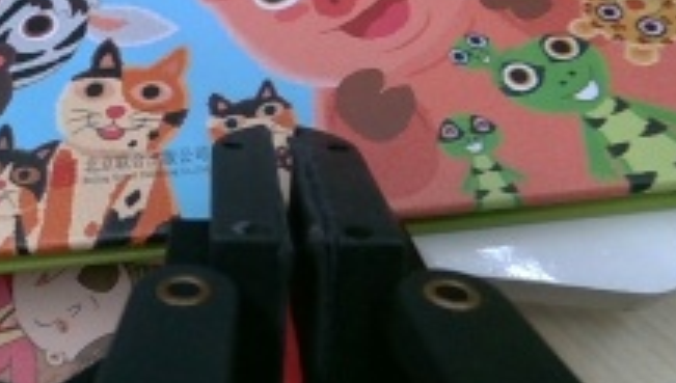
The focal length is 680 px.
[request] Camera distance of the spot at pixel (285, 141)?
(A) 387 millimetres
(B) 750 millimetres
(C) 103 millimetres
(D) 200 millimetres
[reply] (C) 103 millimetres
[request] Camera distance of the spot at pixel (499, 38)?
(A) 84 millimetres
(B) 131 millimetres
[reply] (B) 131 millimetres
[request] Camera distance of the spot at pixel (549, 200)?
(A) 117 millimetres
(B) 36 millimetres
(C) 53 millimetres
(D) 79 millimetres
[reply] (A) 117 millimetres
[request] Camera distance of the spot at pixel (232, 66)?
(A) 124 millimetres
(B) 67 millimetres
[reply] (A) 124 millimetres
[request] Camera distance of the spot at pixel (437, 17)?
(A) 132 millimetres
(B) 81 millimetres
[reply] (A) 132 millimetres
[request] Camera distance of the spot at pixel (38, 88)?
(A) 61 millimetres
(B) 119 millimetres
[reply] (B) 119 millimetres
